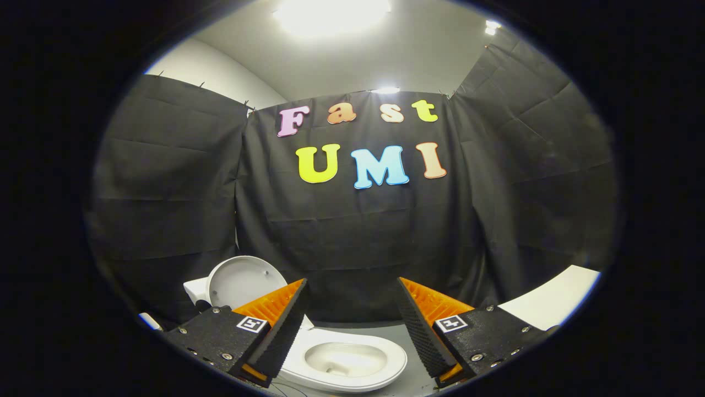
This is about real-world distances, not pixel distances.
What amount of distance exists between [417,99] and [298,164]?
1219 millimetres

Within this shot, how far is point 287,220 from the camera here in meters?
1.123

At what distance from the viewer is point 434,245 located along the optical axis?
101.9cm

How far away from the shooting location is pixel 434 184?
109.5cm

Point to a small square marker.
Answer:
(252, 323)

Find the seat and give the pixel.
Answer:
(385, 353)

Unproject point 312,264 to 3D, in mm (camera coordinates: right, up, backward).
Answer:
(-286, -428, -1063)

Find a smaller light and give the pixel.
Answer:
(385, 90)

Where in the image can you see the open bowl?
(341, 359)

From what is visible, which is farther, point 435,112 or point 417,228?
point 435,112

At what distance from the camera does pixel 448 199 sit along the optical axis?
1.060 meters

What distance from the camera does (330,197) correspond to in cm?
114.5

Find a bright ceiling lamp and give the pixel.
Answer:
[330,14]

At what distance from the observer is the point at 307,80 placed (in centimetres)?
256.8

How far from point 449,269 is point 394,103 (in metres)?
1.540

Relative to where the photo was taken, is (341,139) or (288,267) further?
(341,139)

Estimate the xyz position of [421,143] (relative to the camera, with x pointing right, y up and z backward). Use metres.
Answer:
(0.465, 0.520, -1.177)

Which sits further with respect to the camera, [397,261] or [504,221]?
[397,261]

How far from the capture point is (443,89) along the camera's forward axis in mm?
2319

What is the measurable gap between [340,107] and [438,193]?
116.3cm

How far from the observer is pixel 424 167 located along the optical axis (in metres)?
1.131

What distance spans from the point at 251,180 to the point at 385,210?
1001mm
